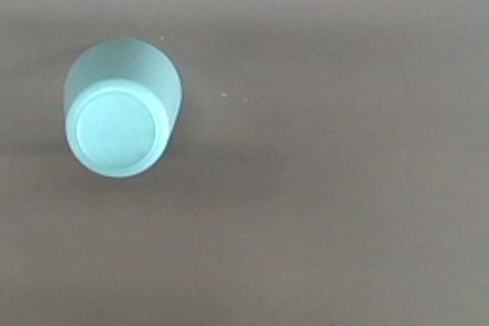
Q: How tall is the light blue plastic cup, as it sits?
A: Its top is 8.4 cm up.
